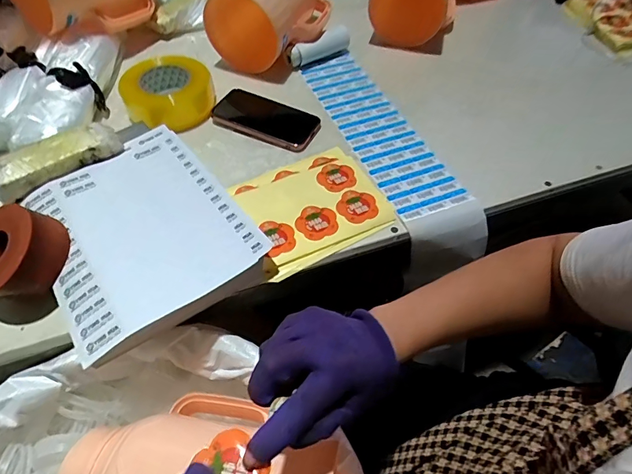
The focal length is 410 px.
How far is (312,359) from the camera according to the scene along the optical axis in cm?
30.6

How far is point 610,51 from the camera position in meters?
0.788

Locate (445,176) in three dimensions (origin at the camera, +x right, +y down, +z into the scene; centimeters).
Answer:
(18.6, -8.7, 59.0)

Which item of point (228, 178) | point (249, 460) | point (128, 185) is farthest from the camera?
point (228, 178)

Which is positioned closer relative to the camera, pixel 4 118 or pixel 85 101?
pixel 4 118

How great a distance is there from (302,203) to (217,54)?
367 millimetres

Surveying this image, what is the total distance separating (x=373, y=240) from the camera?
0.520m

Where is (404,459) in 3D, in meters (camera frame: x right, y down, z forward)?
(0.100, 0.250, 0.462)

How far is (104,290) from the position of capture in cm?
43.1

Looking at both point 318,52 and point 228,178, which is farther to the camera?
point 318,52

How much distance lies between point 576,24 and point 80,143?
937mm

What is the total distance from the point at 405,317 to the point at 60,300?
0.360 m

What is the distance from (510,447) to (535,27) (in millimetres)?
816

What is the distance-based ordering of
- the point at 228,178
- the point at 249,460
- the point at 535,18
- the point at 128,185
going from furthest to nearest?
the point at 535,18 → the point at 228,178 → the point at 128,185 → the point at 249,460

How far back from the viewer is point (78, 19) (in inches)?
26.68

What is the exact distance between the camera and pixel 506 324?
40.8cm

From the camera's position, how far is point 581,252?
1.210 ft

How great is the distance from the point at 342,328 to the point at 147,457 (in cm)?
21.4

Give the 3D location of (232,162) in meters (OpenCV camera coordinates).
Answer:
(-0.123, -0.110, 0.602)

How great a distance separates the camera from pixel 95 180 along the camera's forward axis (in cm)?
52.6

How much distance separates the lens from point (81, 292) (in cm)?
43.2

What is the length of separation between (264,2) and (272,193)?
373 millimetres

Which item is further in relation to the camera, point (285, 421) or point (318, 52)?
point (318, 52)
